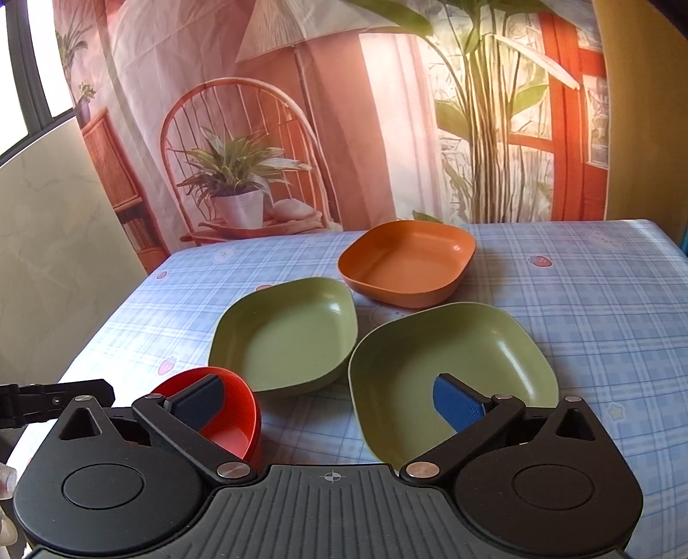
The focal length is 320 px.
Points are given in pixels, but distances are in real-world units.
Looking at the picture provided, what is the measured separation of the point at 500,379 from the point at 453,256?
182 mm

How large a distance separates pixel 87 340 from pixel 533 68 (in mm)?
1460

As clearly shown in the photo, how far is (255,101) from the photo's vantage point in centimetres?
48.8

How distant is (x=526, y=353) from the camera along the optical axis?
8.38 inches

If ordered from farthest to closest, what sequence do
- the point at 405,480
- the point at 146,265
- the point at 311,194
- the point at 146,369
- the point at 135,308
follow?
the point at 146,265 > the point at 311,194 > the point at 135,308 > the point at 146,369 > the point at 405,480

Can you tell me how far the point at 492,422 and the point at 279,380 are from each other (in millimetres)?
238

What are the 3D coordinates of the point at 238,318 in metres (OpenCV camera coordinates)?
(-0.101, 0.020, 0.346)

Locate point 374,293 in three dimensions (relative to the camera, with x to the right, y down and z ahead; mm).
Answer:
(44, -8, 320)

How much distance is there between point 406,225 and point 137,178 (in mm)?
723

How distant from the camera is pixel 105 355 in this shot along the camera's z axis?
395mm

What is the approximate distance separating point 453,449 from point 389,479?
1.9 cm

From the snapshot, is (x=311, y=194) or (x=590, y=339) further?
(x=311, y=194)

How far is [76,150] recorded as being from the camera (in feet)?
2.449

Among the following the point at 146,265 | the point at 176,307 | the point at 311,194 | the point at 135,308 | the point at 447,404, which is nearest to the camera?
the point at 447,404

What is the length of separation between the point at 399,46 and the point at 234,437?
0.535 m

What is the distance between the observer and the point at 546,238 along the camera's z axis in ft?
1.184

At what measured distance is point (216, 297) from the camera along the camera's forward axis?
17.18 inches

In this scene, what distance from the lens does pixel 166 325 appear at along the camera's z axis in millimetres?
413

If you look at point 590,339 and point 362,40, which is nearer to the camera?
point 590,339

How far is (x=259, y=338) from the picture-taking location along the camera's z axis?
341mm

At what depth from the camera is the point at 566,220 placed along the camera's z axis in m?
0.418

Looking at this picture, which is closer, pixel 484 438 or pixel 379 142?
pixel 484 438

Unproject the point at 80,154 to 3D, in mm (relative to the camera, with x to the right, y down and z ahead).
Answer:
(-846, -497, 761)
